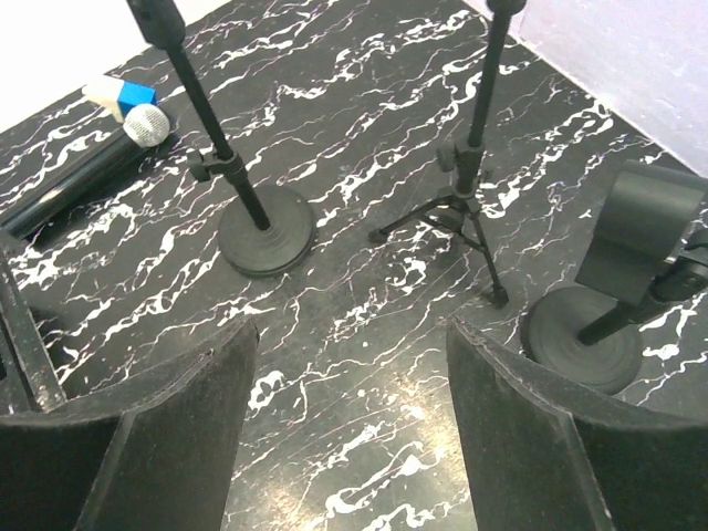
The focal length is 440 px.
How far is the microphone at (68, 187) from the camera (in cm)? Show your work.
Actual size ≈ 23.4 cm
Edge pixels: (10, 233), (163, 113)
Apparent size = √((163 - 10)² + (233 - 113)²) = 194 px
Depth = focal length · actual size / apparent size = 440 · 23.4 / 194 = 53.1 cm
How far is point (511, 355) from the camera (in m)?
0.107
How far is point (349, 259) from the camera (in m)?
0.486
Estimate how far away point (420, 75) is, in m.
0.576
